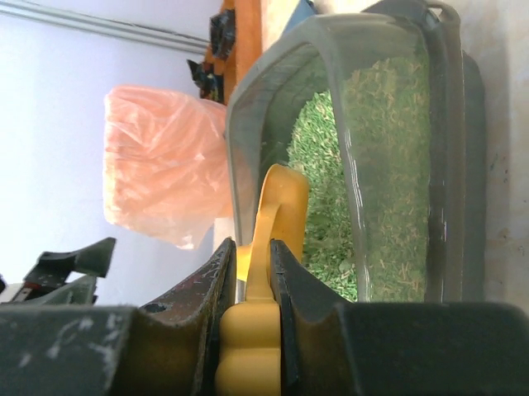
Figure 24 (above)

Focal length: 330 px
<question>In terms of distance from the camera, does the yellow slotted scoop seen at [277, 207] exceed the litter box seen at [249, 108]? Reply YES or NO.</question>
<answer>NO</answer>
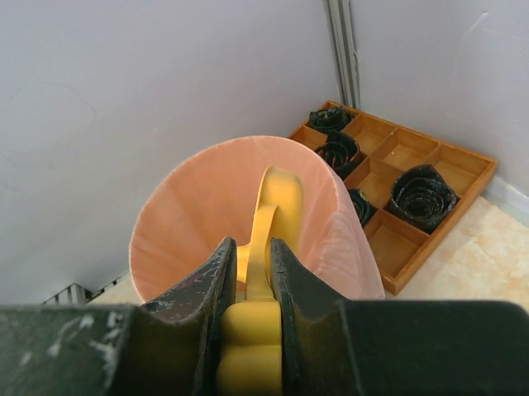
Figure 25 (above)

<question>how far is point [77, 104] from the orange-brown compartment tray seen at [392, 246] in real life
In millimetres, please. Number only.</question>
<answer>525</answer>
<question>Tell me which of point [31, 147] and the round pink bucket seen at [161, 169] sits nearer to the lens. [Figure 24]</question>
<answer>round pink bucket seen at [161, 169]</answer>
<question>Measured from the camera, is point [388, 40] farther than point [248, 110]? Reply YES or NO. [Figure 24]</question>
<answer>NO</answer>
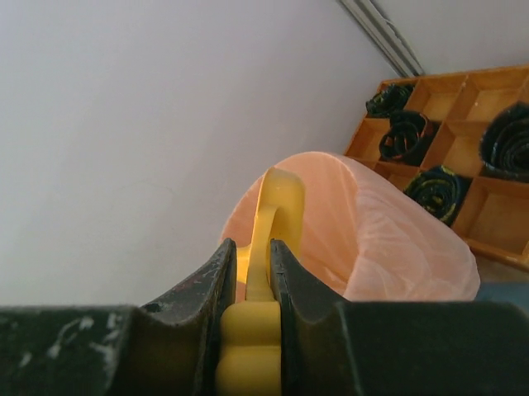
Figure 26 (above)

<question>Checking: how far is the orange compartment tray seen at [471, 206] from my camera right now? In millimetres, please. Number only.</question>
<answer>419</answer>
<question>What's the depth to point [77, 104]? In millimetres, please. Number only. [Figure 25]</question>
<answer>477</answer>
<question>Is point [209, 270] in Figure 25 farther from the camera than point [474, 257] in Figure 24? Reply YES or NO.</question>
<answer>NO</answer>
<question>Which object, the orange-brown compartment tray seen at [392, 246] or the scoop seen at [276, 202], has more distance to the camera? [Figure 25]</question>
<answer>orange-brown compartment tray</answer>
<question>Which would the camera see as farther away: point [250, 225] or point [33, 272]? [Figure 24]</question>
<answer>point [33, 272]</answer>
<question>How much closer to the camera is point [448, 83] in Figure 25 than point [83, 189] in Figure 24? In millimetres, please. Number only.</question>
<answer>334</answer>
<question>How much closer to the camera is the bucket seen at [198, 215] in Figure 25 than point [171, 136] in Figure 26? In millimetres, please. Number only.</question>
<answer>94</answer>
